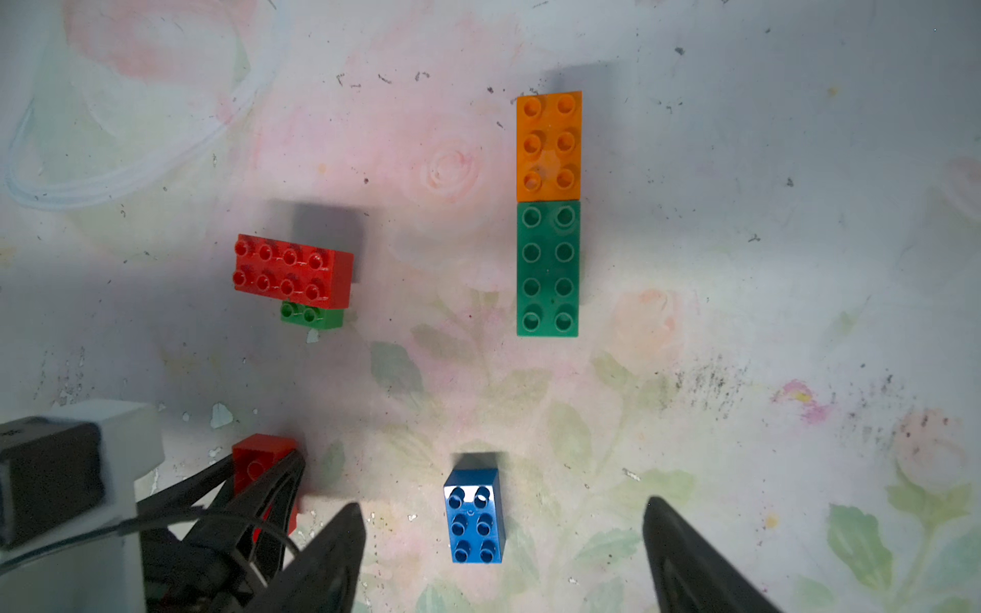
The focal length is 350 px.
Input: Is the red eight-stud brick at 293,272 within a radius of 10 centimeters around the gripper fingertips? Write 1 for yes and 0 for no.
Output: 0
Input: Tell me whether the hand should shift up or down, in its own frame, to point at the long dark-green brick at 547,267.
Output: up
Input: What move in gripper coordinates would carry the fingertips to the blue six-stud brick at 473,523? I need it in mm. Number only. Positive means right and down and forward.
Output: -15, 114, 75
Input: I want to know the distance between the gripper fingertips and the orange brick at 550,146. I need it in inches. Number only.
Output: 6.0
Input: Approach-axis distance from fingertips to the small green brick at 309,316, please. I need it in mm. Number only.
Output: 130
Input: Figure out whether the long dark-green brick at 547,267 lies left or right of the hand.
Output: right
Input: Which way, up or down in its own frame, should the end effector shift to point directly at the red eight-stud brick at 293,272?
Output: up
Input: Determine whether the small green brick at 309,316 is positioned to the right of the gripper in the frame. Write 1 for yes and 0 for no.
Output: 0
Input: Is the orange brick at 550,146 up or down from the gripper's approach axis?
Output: up
